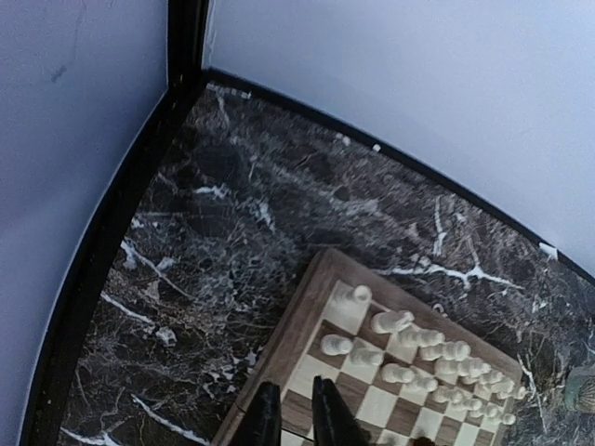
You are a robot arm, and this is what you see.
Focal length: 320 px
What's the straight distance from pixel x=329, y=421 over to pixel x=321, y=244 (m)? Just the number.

0.217

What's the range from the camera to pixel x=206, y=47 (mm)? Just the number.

304

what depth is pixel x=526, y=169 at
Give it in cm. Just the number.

31.0

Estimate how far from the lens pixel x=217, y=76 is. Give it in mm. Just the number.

330

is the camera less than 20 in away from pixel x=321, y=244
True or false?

true

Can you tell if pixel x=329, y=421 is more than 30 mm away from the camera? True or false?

true

